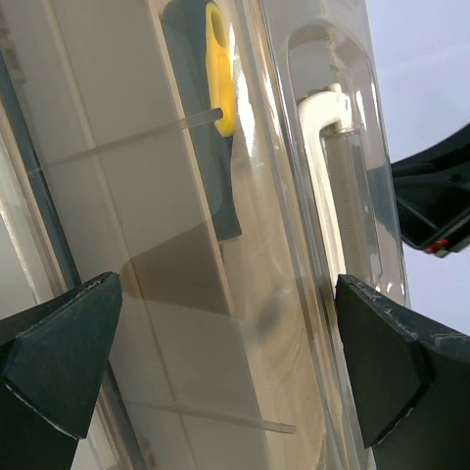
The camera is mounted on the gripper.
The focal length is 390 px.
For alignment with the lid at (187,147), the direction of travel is left.
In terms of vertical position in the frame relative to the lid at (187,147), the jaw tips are further down.
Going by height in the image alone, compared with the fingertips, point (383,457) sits lower.
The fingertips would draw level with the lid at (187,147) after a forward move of 0.030m.
